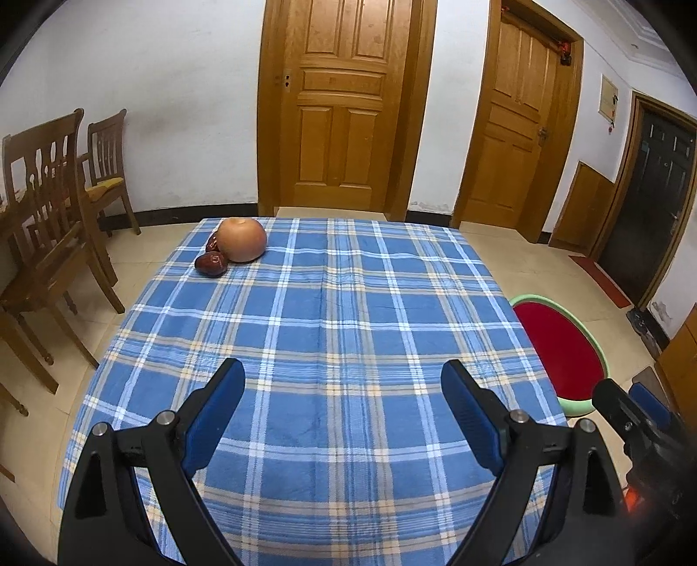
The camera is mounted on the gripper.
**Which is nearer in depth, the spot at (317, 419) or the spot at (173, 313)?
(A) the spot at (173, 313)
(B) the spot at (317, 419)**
B

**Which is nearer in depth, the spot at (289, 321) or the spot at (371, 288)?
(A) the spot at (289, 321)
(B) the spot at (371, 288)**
A

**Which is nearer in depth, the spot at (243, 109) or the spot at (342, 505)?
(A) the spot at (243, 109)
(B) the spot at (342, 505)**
B

